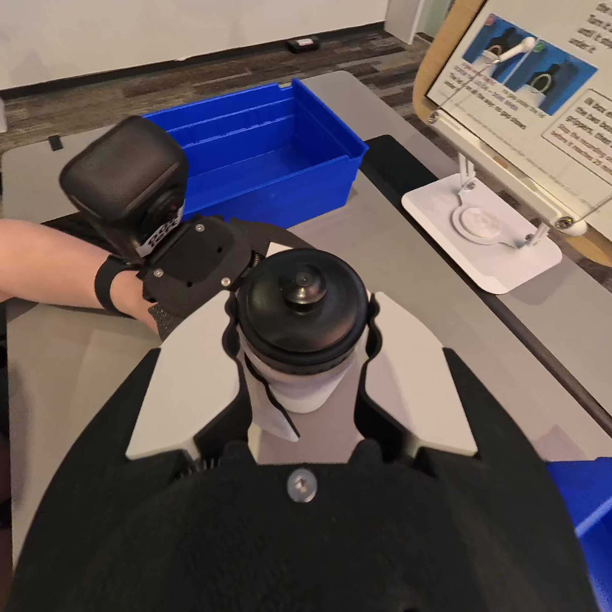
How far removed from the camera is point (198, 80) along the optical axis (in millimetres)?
2057

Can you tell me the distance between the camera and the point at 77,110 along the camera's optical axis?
181.9cm

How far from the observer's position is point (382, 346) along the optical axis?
3.60 inches

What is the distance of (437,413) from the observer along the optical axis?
0.068 meters

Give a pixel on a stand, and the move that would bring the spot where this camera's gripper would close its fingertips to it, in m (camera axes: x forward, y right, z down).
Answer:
(480,231), offset (0.260, 0.277, -0.111)

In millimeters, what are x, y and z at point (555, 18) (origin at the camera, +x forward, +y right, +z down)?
(231, 224, -259)

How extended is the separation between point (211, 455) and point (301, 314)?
64 millimetres

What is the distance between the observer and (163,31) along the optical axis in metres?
1.938

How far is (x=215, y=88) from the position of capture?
2004 millimetres

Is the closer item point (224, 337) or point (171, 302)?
point (224, 337)

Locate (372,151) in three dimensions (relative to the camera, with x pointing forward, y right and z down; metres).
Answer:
(0.510, 0.133, -0.306)

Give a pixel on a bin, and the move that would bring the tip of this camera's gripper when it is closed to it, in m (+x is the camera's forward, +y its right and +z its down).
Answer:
[265,155], offset (0.346, -0.077, -0.281)

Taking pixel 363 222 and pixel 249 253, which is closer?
pixel 249 253

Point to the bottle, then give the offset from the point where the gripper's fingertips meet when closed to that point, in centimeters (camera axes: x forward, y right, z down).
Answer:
(299, 387), offset (-0.4, -0.2, 5.1)

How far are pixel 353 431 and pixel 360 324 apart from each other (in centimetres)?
21.2

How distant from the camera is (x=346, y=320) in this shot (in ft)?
0.381

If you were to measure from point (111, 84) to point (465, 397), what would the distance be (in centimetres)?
301.1

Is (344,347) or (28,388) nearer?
(344,347)

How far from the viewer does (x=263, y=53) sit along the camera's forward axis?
2.313 meters

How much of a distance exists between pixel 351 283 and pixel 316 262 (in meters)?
0.021

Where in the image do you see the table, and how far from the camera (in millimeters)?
(414,281), 375 millimeters

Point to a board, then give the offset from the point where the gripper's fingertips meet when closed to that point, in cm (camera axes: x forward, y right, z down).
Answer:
[529, 83], offset (10.7, 22.2, -21.3)
